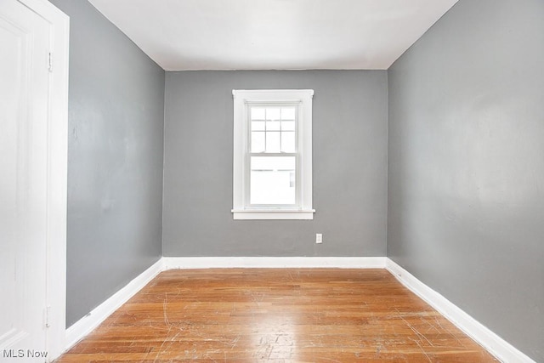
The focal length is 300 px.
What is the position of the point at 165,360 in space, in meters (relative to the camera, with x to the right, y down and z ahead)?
(-0.67, 1.12, 1.89)

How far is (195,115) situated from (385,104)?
242cm

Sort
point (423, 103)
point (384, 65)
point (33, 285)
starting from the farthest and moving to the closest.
point (384, 65), point (423, 103), point (33, 285)

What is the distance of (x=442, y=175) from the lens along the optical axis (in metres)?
2.59

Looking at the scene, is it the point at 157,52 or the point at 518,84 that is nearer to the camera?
the point at 518,84

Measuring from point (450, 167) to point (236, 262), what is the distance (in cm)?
260

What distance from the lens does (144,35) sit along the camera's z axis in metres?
2.89

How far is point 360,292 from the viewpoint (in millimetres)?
3006

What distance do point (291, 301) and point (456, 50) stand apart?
2.51 metres

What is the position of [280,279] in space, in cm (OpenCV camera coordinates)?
(9, 110, 339)

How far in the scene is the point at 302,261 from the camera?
3.84 m

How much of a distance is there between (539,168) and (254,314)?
2.17 m

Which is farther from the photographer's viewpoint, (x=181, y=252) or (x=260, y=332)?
(x=181, y=252)

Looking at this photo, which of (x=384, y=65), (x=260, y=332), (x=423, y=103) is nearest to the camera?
(x=260, y=332)

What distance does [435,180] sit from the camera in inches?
106

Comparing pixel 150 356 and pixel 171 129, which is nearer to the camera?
pixel 150 356

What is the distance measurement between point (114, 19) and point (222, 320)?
8.74 ft

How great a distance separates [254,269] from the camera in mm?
3730

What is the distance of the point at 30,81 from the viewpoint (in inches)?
68.1

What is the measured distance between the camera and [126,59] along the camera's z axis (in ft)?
9.43

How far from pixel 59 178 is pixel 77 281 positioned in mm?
765

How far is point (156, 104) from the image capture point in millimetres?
3602

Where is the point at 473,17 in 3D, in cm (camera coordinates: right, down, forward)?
(145, -118, 217)
